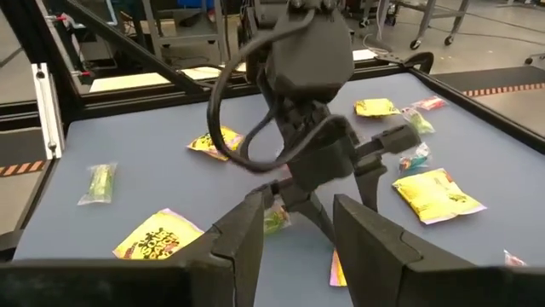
The approach-axis offset between the TCP and the yellow packet at column 438, row 200 is 20.6cm.
In the photo, the yellow packet at column 438, row 200 is found to the right of the gripper.
